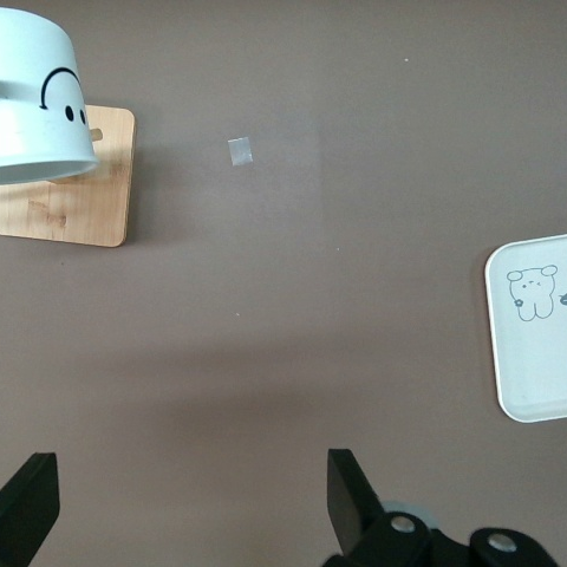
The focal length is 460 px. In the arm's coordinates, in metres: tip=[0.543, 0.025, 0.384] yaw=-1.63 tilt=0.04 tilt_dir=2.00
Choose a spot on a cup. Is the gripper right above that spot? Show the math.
Cup: pixel (10, 106)
Where the gripper would land: (228, 305)
Gap right in the image ≈ -0.111 m
Gap up in the image ≈ 0.157 m
Image right, in the arm's axes = (cos(yaw), sin(yaw)) = (cos(-1.63), sin(-1.63)) = (-0.059, -0.998)
Image up, in the arm's axes = (-sin(yaw), cos(yaw)) = (0.998, -0.059)
Move = gap right × image right + gap up × image up = -0.111 × (-0.059, -0.998) + 0.157 × (0.998, -0.059) = (0.163, 0.102) m
New position = tip + move = (0.543, 0.025) + (0.163, 0.102) = (0.706, 0.127) m
Distance to move = √(0.163² + 0.102²) = 0.192 m
Lined up (within 0.02 m)? 0.192 ≥ 0.02, so no
